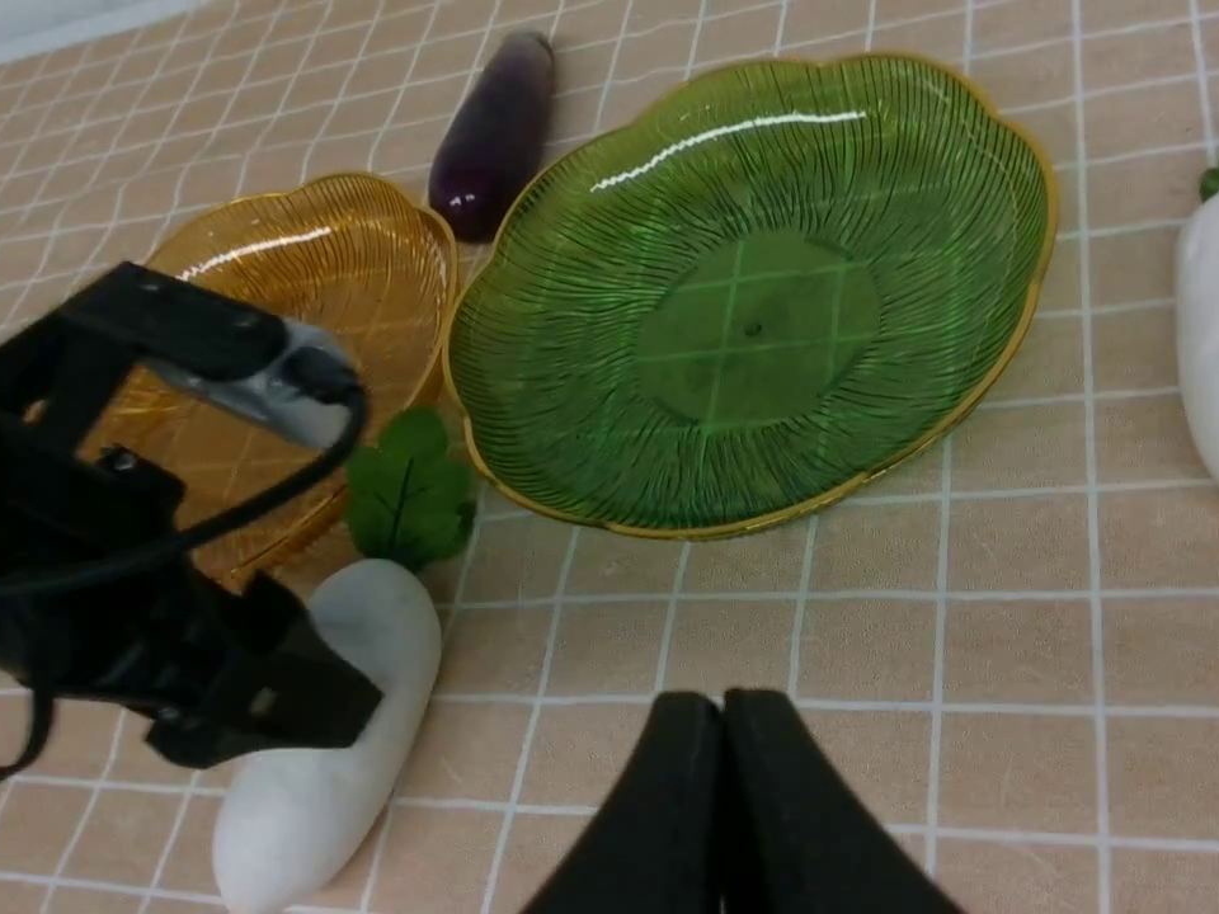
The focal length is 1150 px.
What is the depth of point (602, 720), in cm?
41.2
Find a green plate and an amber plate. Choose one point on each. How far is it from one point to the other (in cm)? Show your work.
Green plate: pixel (744, 309), depth ≈ 49.5 cm
Amber plate: pixel (328, 251), depth ≈ 60.7 cm
Offset in the image plane ≈ 21.8 cm
Depth offset = 60.7 - 49.5 = 11.2 cm
Total distance = √(offset in the image plane² + depth offset²) = √(21.8² + 11.2²) = 24.5 cm
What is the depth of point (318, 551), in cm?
50.8
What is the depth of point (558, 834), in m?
0.395
